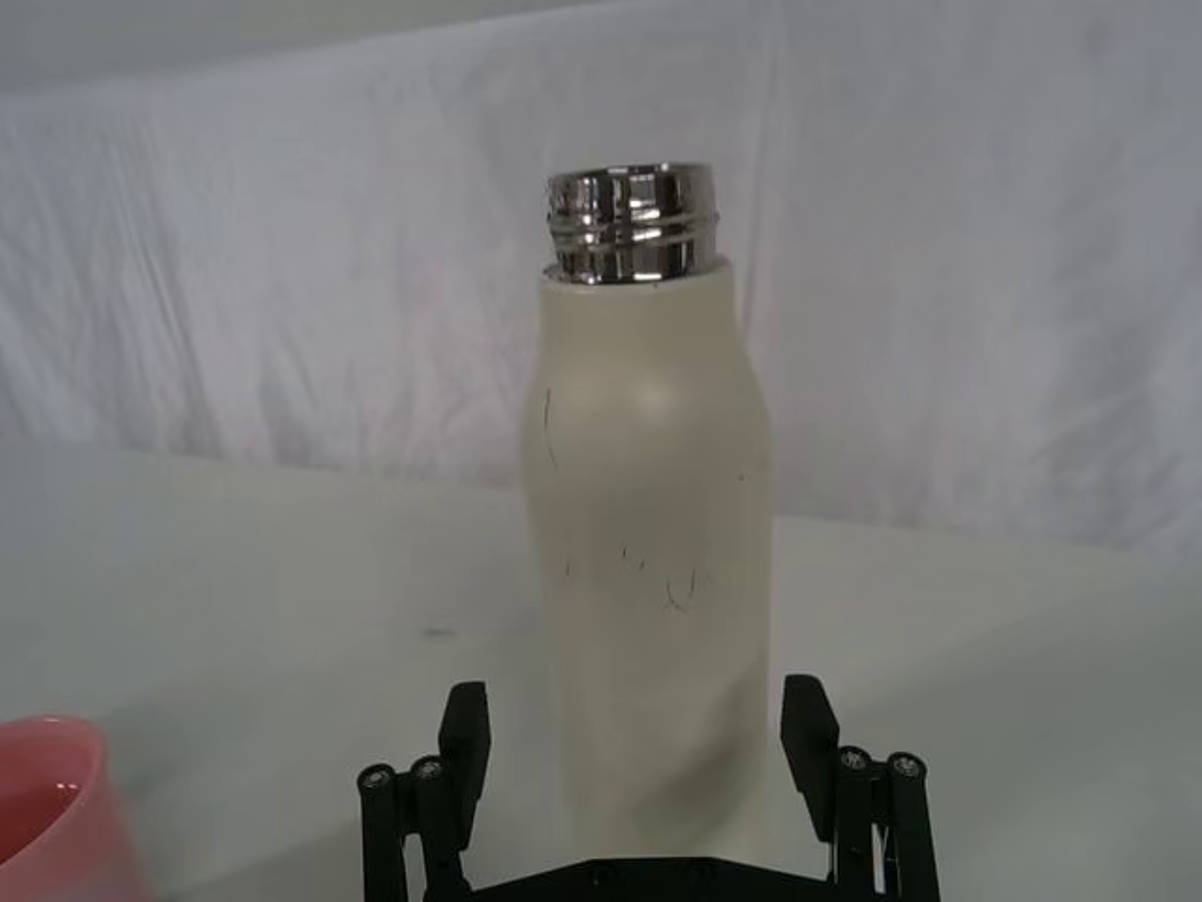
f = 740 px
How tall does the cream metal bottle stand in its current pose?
225 mm
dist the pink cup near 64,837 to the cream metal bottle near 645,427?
184 mm
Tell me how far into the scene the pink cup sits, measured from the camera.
190 mm
